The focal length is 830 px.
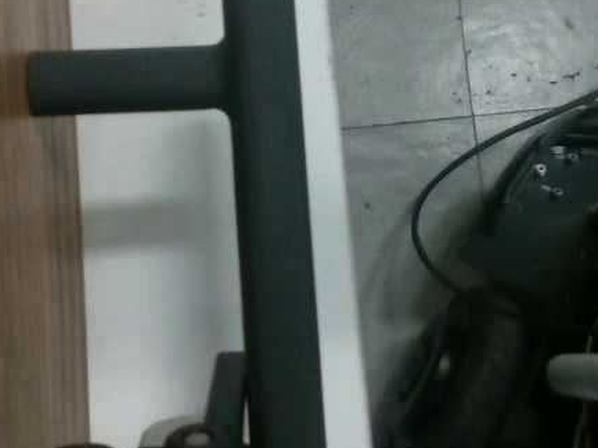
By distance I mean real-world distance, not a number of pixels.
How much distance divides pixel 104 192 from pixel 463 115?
655 mm

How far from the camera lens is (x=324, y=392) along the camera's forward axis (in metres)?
0.243

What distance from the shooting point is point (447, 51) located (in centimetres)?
86.0

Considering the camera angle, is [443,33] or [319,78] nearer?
[319,78]

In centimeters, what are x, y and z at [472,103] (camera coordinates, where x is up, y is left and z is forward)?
(12.4, -17.7, 85.6)

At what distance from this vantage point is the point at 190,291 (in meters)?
0.245

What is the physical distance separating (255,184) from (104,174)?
0.112 meters

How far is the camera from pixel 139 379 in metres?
0.241

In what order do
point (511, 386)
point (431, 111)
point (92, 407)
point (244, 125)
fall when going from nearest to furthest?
point (244, 125) < point (92, 407) < point (511, 386) < point (431, 111)

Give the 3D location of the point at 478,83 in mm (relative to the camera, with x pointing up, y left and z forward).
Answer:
(144, -183, 858)

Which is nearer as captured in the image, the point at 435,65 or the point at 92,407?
the point at 92,407

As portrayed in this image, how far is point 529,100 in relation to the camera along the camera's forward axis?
2.824ft

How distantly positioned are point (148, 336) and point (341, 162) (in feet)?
0.251

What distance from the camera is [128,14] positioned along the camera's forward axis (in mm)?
252

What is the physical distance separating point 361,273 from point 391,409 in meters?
0.134

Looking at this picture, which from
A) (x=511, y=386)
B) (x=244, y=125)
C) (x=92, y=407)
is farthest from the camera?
(x=511, y=386)

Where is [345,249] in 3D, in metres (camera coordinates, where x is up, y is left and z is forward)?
(-0.008, -0.014, 0.248)

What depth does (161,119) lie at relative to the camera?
0.818 feet

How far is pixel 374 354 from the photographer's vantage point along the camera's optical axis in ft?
2.678

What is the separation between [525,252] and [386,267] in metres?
0.174

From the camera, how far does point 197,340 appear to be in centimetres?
24.3

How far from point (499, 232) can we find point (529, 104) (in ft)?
0.761

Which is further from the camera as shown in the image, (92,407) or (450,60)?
(450,60)
